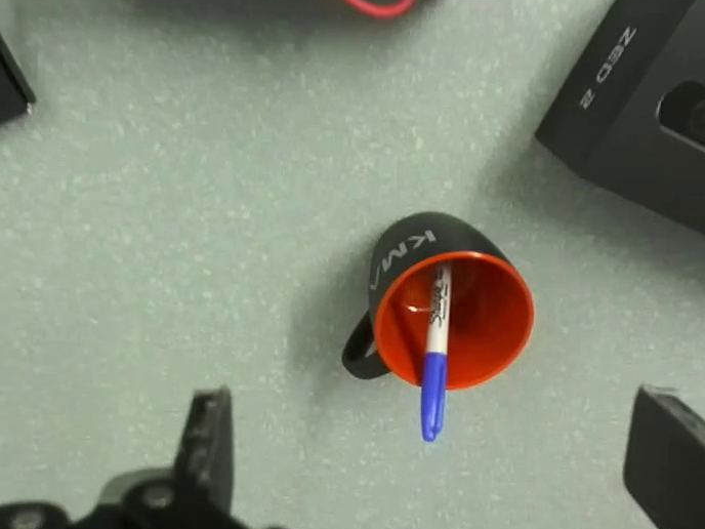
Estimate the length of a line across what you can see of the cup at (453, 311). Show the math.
Actual size ≈ 9.6 cm
Edges: (368, 285), (530, 334)
Size in pixels = √((530 − 368)² + (334 − 285)²) = 169 px
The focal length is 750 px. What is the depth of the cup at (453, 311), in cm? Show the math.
Depth = focal length × actual size / size in pixels = 750 × 9.6 / 169 = 42.6 cm
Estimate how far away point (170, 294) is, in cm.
50.8
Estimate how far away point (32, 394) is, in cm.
54.7
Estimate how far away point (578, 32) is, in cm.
42.6
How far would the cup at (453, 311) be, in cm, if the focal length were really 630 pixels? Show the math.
Depth = focal length × actual size / size in pixels = 630 × 9.6 / 169 = 35.8 cm
